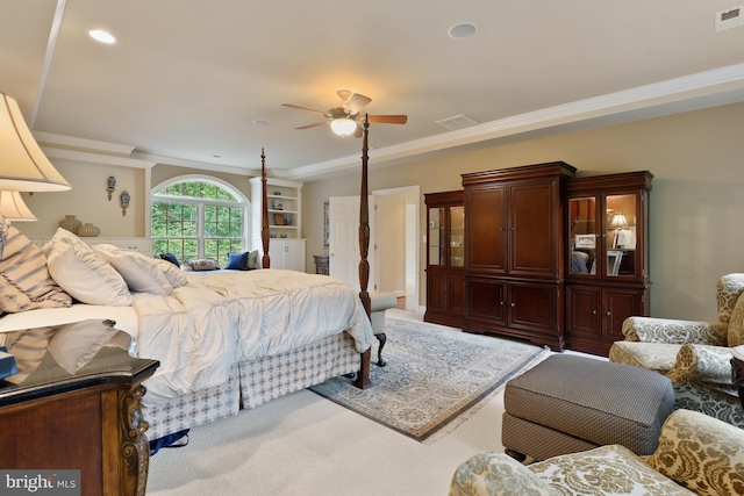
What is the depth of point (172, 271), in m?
2.570
